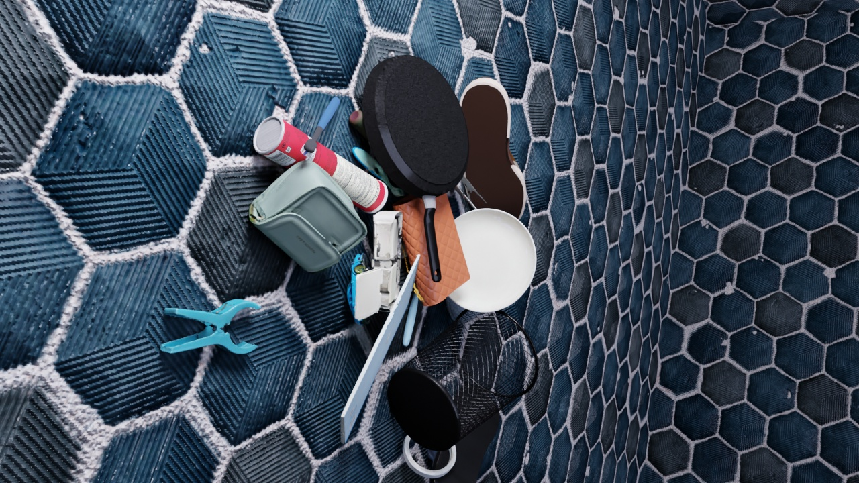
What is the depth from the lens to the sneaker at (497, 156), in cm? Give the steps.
Edge pixels: (489, 78), (517, 218)
Actual size across the view ~ 27.5 cm
Size in pixels = sqrt((517 - 489)**2 + (218 - 78)**2) = 143 px
Focal length ~ 620 px
Depth = focal length * actual size / size in pixels = 620 * 27.5 / 143 = 119.2 cm
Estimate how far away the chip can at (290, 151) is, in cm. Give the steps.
Edge pixels: (257, 127), (387, 200)
Actual size across the view ~ 19.9 cm
Size in pixels = sqrt((387 - 257)**2 + (200 - 127)**2) = 149 px
Depth = focal length * actual size / size in pixels = 620 * 19.9 / 149 = 82.8 cm
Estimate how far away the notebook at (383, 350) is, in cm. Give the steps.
Edge pixels: (418, 262), (340, 437)
Actual size across the view ~ 28.1 cm
Size in pixels = sqrt((418 - 340)**2 + (437 - 262)**2) = 192 px
Depth = focal length * actual size / size in pixels = 620 * 28.1 / 192 = 90.7 cm
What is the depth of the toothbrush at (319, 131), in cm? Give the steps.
Edge pixels: (339, 98), (304, 155)
Actual size across the view ~ 8.6 cm
Size in pixels = sqrt((339 - 304)**2 + (155 - 98)**2) = 67 px
Depth = focal length * actual size / size in pixels = 620 * 8.6 / 67 = 79.6 cm
